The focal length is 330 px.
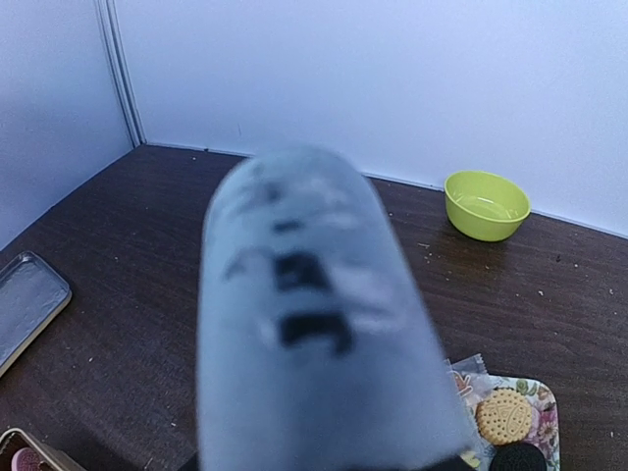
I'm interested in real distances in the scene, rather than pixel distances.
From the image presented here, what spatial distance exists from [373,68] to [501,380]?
0.411m

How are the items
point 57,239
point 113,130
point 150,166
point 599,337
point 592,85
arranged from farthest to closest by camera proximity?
point 113,130, point 150,166, point 57,239, point 592,85, point 599,337

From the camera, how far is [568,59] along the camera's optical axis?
30.3cm

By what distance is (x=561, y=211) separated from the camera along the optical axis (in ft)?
1.403

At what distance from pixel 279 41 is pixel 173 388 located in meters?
0.476

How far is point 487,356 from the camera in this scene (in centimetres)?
25.9

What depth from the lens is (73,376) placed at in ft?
0.801

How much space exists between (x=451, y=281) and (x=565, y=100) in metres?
0.296

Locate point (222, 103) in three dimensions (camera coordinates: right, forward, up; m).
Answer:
(-0.176, 0.559, 0.236)

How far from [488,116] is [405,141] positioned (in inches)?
5.12

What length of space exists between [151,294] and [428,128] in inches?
16.62

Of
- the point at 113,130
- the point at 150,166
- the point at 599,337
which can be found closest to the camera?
the point at 599,337

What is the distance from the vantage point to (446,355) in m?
0.264

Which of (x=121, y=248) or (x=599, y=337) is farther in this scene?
(x=121, y=248)

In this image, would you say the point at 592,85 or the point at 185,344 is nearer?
the point at 185,344

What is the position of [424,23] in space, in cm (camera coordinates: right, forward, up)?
(13.8, 36.0, 27.4)

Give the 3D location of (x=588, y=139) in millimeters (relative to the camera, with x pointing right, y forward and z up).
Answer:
(377, 347, 131)

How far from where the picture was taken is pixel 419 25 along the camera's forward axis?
36.4 centimetres

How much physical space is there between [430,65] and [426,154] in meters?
0.135

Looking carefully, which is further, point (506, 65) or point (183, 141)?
point (183, 141)

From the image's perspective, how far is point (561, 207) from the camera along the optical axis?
0.424 meters

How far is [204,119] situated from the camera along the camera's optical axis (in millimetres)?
595

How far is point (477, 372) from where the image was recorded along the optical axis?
22.6cm
